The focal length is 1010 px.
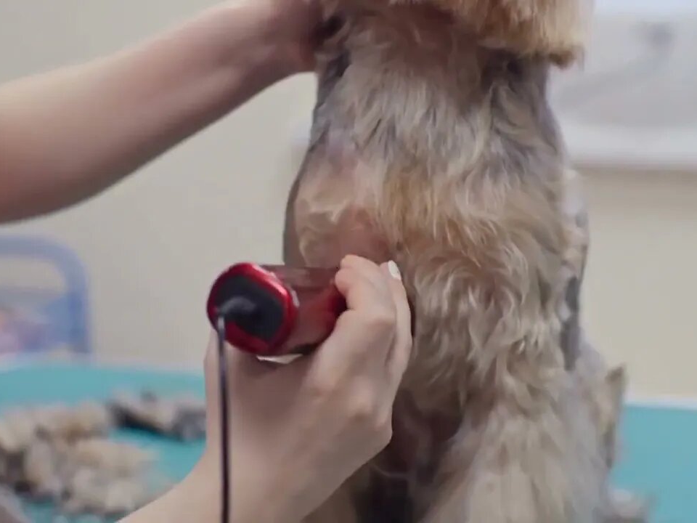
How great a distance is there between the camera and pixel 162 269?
203 cm

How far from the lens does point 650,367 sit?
184cm

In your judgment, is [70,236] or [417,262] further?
[70,236]

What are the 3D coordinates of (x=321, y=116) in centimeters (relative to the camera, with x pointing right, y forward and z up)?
(-2, 72, 10)

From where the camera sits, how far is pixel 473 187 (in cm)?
67

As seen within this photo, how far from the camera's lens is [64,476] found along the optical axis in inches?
40.0

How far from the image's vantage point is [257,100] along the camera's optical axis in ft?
6.17

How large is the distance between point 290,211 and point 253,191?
3.99 feet

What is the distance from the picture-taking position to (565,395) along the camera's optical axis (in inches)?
28.2

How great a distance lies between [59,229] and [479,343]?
156 cm

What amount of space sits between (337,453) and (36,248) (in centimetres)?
163

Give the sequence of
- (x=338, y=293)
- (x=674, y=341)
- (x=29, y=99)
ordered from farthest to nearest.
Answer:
1. (x=674, y=341)
2. (x=29, y=99)
3. (x=338, y=293)

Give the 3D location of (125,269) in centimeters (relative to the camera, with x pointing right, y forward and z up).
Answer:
(-45, 205, -2)

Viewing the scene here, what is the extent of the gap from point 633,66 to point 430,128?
3.82 ft

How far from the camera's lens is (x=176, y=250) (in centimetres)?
201

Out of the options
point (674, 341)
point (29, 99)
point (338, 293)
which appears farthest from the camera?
point (674, 341)

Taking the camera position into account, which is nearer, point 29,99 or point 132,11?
point 29,99

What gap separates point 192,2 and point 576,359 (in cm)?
134

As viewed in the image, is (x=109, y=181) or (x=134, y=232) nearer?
(x=109, y=181)

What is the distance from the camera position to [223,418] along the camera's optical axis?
0.55 meters

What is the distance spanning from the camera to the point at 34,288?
2136 millimetres

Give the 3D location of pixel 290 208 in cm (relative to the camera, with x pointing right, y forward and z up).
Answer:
(-4, 74, 4)

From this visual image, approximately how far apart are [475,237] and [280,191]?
1300 mm
